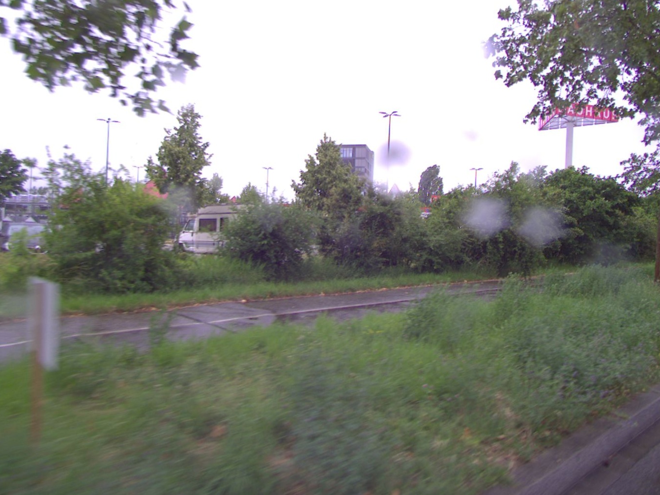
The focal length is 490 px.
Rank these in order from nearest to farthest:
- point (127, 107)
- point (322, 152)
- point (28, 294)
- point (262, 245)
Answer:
point (127, 107)
point (28, 294)
point (262, 245)
point (322, 152)

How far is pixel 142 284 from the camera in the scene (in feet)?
32.7

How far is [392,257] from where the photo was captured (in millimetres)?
16796

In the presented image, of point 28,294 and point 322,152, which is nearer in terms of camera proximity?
point 28,294

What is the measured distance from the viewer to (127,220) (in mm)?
10260

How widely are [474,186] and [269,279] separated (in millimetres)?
10755

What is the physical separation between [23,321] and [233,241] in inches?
225

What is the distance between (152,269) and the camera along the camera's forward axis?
1068 centimetres

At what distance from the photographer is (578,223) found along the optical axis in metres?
24.6

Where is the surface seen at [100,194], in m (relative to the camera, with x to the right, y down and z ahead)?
(-4.86, -1.07, 10.12)

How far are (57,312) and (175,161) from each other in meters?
11.3

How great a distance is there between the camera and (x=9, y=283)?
8972mm

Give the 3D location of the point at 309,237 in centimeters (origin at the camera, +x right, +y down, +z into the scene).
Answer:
(-57, -25, 1323)

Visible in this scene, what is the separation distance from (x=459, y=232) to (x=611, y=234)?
33.9 feet

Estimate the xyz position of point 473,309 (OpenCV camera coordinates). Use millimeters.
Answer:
(2107, 879, 7280)

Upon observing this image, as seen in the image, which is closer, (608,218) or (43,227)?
(43,227)

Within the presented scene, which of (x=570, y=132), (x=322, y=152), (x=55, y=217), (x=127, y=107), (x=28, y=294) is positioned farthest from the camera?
(x=570, y=132)

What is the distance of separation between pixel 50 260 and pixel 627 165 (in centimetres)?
2631

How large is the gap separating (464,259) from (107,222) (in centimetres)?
1370

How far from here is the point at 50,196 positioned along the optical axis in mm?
10514

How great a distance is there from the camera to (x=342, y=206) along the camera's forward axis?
15567 mm

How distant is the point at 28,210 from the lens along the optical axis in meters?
9.45

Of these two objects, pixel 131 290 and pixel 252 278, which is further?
pixel 252 278
